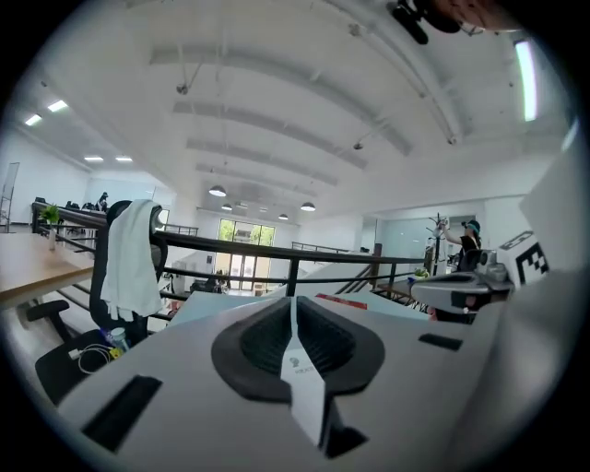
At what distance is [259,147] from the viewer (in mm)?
3649

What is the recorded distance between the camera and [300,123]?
2.75m

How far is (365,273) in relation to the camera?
3.44 meters

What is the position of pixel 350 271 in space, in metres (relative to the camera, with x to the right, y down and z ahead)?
(1.394, 0.978, 3.221)

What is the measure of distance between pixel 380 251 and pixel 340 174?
9.841 feet

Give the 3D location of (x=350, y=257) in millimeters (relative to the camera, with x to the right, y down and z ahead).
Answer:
(515, 235, 1204)

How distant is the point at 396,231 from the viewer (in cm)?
428.5

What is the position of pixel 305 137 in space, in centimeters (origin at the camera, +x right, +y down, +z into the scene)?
(28.6, -238.8, 311.6)

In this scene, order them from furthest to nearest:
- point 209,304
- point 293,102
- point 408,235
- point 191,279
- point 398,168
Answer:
point 191,279 > point 408,235 > point 398,168 > point 293,102 > point 209,304

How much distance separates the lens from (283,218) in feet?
21.10

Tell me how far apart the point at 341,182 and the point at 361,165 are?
133.2 cm

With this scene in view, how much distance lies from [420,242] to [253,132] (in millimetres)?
5774

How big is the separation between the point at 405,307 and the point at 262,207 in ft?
20.30

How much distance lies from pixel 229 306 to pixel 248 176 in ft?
17.27

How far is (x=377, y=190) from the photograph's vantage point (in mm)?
3704

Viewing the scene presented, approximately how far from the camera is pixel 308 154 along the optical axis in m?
3.85

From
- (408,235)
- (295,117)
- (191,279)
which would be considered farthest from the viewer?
(191,279)

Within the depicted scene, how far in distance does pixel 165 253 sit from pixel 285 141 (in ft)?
12.66

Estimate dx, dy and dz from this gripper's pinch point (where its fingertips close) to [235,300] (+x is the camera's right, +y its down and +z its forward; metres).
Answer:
(-0.302, 0.289, 0.515)

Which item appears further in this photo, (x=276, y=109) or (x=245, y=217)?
(x=245, y=217)

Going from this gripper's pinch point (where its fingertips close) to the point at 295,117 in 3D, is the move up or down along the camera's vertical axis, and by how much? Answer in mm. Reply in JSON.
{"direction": "up", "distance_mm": 2596}

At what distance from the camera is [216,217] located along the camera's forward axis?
5526 millimetres

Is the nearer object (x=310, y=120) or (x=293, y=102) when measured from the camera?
(x=293, y=102)

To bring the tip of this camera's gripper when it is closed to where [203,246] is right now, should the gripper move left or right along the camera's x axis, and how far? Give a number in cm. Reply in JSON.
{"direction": "left", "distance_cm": 56.1}

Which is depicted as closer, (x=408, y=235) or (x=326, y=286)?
(x=326, y=286)

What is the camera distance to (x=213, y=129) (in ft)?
9.28

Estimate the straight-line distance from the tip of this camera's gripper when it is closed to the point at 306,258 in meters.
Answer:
0.94
